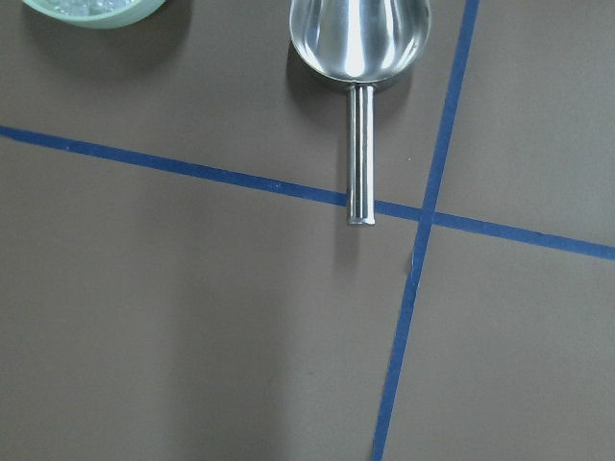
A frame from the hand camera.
Could you work out the distance between the surface at [142, 385] and the surface at [96, 336]? (in m) Leave out the unit.
Answer: 0.053
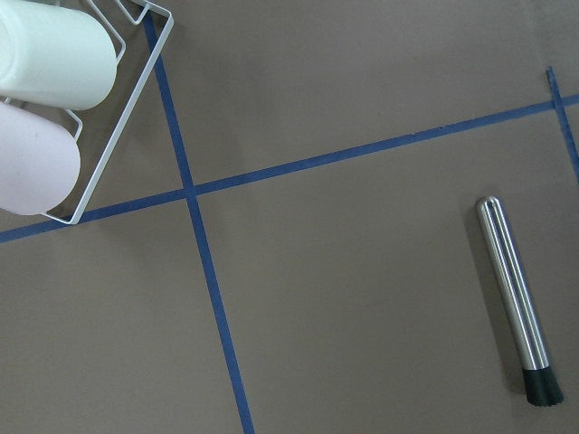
Could you work out the distance between the surface at [164, 213] and the surface at [56, 313]? (in m) Leave out the unit.
Answer: 0.134
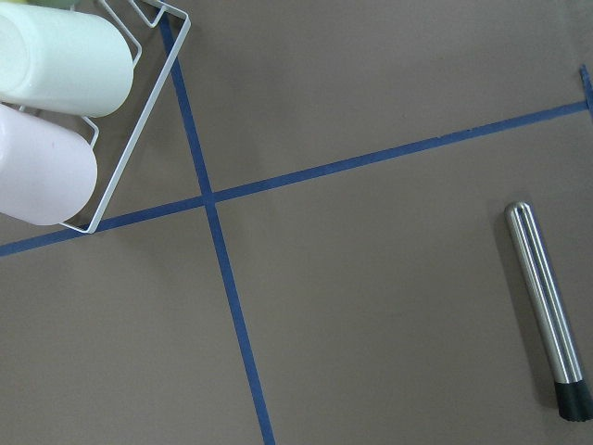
Could you work out the distance between the surface at [263, 379] and the surface at [547, 376]? (in m) Leave out the unit.
Answer: 0.274
